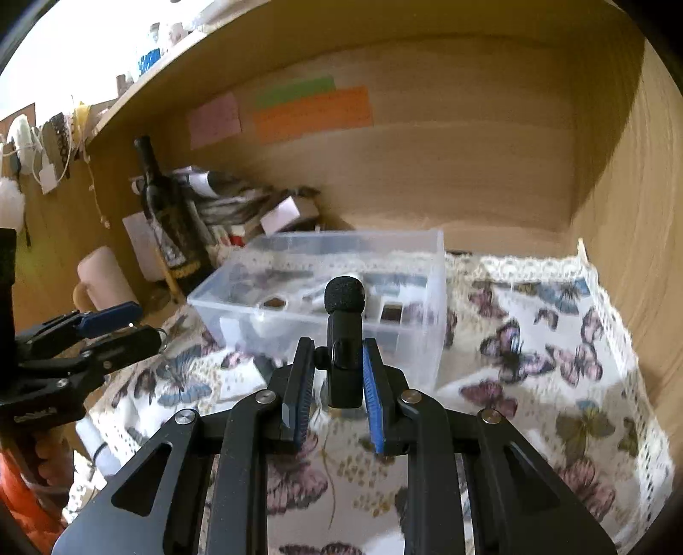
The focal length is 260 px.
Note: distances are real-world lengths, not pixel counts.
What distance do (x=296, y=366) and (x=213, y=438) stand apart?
0.142 feet

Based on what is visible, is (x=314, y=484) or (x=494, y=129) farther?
(x=494, y=129)

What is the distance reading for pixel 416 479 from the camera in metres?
0.048

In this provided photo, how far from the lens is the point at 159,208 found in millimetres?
323

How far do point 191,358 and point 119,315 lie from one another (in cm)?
14.3

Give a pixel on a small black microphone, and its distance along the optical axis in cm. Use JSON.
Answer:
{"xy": [345, 337], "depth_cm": 11.3}

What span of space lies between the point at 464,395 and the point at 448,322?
0.300ft

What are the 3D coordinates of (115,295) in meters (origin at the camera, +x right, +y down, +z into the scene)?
(-0.381, 0.021, 0.339)

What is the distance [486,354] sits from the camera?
21.7 centimetres

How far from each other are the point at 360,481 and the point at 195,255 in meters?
0.385

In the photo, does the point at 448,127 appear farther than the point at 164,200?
No

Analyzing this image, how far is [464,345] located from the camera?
0.233 meters

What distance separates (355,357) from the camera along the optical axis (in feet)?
0.363

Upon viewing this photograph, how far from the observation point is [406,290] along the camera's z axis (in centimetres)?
32.4

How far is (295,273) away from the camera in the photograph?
395mm

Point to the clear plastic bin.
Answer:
(423, 299)

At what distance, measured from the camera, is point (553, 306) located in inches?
9.29

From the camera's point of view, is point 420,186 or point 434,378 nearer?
point 434,378

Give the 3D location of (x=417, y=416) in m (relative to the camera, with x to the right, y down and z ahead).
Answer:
(0.024, 0.039, 0.069)
